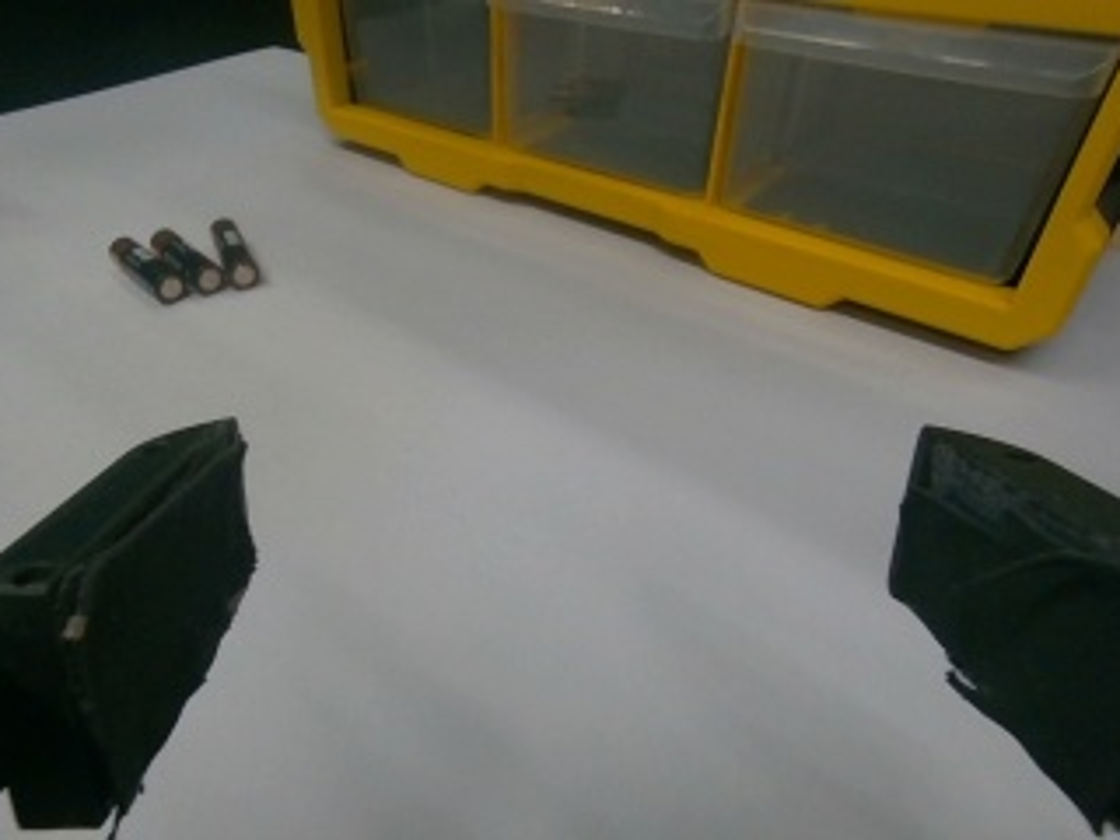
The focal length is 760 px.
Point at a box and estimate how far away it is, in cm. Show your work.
Position in the image: (911, 120)
Endpoints: (735, 125), (1069, 163)
Size in the image = √((1069 - 735)² + (163 - 125)²) = 336 px
Actual size ≈ 11.3 cm
Distance = focal length · actual size / size in the image = 760 · 11.3 / 336 = 25.6 cm
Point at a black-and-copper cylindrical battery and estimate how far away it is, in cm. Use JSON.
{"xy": [145, 267], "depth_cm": 32.5}
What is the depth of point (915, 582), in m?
0.089
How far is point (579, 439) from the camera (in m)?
0.252
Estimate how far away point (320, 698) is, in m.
0.181
